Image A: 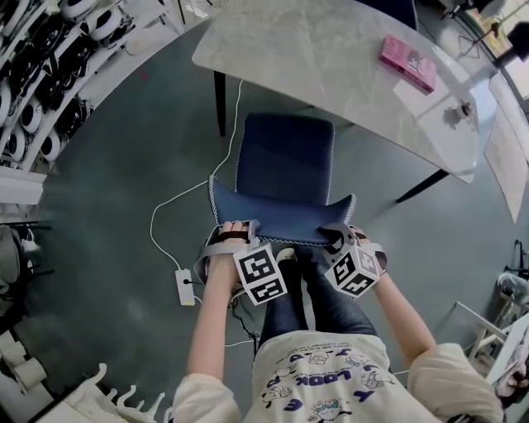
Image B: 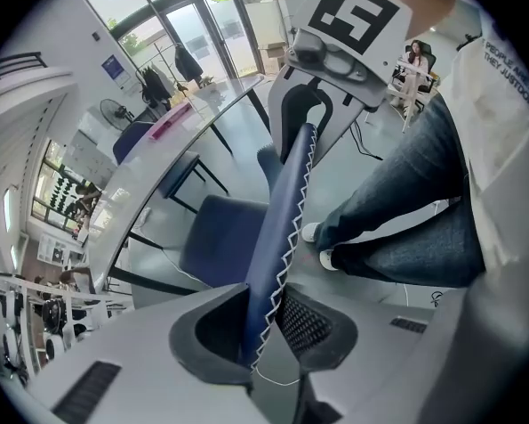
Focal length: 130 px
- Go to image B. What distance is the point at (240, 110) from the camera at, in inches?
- 75.0 inches
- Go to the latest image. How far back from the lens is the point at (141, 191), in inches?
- 12.8 inches
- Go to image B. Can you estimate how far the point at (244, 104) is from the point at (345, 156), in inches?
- 77.3 inches
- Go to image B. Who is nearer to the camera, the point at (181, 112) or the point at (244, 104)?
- The point at (181, 112)
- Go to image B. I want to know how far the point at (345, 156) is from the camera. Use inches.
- 43.6 inches
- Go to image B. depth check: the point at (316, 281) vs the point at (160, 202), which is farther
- The point at (160, 202)
